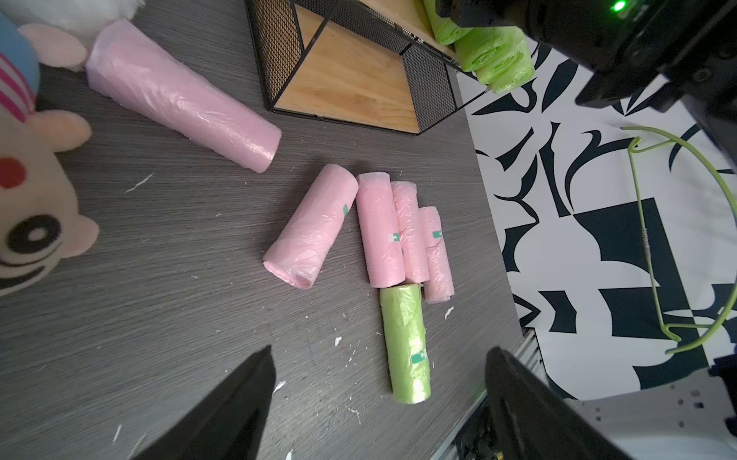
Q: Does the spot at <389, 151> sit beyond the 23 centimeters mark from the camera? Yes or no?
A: Yes
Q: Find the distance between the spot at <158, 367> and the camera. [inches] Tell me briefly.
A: The spot at <158, 367> sits 7.9 inches from the camera.
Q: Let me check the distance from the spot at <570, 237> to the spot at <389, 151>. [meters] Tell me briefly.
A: The distance from the spot at <570, 237> to the spot at <389, 151> is 0.500 meters.
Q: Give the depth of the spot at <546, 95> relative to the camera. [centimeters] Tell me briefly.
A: In camera coordinates, the spot at <546, 95> has a depth of 63.2 centimeters.
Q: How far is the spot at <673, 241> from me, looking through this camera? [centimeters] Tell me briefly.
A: Along the camera's viewing axis, the spot at <673, 241> is 50.2 centimeters out.
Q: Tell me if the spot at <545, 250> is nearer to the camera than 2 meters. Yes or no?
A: Yes
